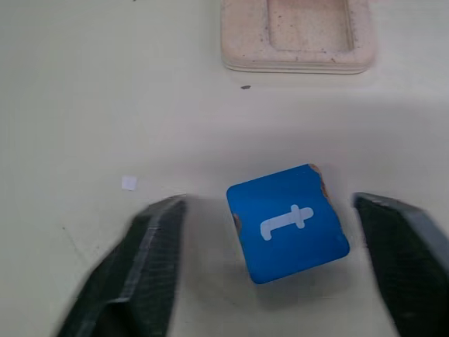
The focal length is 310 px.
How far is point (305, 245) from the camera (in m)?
0.090
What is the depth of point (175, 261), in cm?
8.9
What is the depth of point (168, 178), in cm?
10.5
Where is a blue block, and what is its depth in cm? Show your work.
Pixel: (290, 232)
Edges: (272, 175), (302, 269)
Apparent size = sqrt((302 - 272)**2 + (269 - 175)**2) = 99 px
True size ~ 3.0 cm
Depth = focal length * true size / apparent size = 310 * 3.0 / 99 = 9.4 cm
